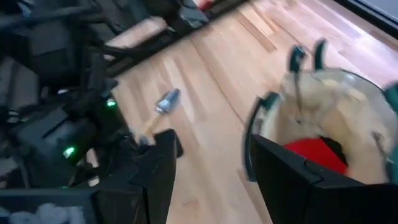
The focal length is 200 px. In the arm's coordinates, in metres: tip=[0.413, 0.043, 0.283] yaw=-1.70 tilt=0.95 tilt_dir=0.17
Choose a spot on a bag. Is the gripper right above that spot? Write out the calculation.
Bag: pixel (329, 124)
Spot straight below the gripper: (268, 203)
Gap right in the image ~ 0.118 m
Gap up in the image ~ 0.111 m
Image right, in the arm's axes = (cos(yaw), sin(yaw)) = (cos(-1.70), sin(-1.70)) = (-0.129, -0.992)
Image up, in the arm's axes = (-sin(yaw), cos(yaw)) = (0.992, -0.129)
Move = gap right * image right + gap up * image up = 0.118 * (-0.129, -0.992) + 0.111 * (0.992, -0.129) = (0.095, -0.131) m
New position = tip + move = (0.413, 0.043) + (0.095, -0.131) = (0.508, -0.088) m
Length of the move = sqrt(0.095**2 + (-0.131)**2) = 0.162 m
Lined up (within 0.02 m)? 0.162 >= 0.02, so no
